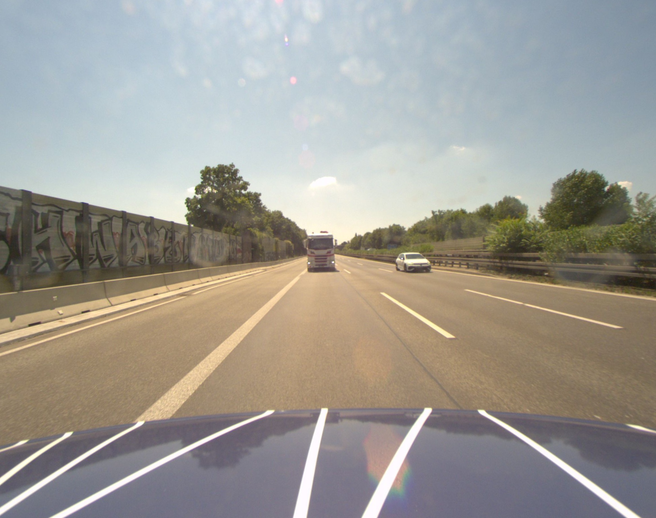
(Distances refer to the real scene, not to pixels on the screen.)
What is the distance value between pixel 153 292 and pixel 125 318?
3.38m

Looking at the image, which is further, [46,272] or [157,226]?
[157,226]

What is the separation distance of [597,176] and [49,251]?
6362 centimetres

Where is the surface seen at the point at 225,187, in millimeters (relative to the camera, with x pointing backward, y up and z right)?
(-35903, 8464, -12216)

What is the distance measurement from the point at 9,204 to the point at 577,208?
6132 cm

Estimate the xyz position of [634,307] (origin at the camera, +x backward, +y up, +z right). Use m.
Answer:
(-6.54, -1.03, 6.43)

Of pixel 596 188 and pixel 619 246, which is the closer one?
pixel 619 246

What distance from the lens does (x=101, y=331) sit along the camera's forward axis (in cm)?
711

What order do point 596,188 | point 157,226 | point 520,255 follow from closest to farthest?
1. point 157,226
2. point 520,255
3. point 596,188

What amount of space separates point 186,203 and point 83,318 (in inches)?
1244

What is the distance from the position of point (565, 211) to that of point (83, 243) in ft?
203

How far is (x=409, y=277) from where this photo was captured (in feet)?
65.1

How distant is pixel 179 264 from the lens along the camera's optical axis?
16.6 meters

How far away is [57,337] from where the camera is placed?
6.63 meters

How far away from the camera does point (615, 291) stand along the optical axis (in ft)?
22.2

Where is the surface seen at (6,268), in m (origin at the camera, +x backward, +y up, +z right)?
(-7.52, -0.24, -8.02)

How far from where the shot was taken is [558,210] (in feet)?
160

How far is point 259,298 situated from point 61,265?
6174mm

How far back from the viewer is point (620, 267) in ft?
23.2

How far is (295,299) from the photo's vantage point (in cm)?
1111

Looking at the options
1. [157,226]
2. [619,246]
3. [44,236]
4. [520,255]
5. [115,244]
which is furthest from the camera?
[520,255]

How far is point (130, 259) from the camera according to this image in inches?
494
